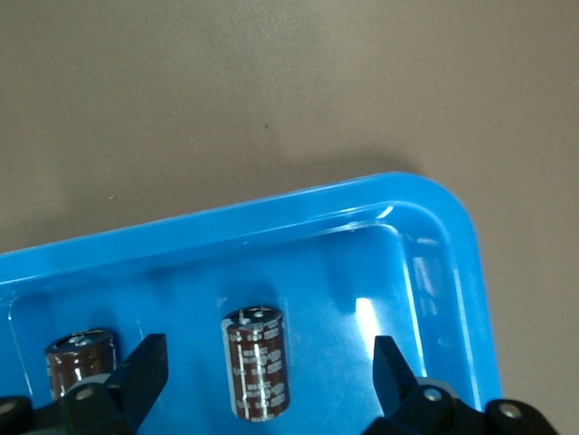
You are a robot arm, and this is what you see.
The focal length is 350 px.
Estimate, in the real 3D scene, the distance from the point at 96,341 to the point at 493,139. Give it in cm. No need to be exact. 22 cm.
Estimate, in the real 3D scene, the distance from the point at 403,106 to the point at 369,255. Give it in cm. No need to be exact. 8 cm.
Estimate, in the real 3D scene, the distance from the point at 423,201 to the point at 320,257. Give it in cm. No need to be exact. 6 cm.
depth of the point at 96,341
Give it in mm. 171 mm.
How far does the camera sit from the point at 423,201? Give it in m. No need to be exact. 0.15 m.
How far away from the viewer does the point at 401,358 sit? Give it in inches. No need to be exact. 5 in.
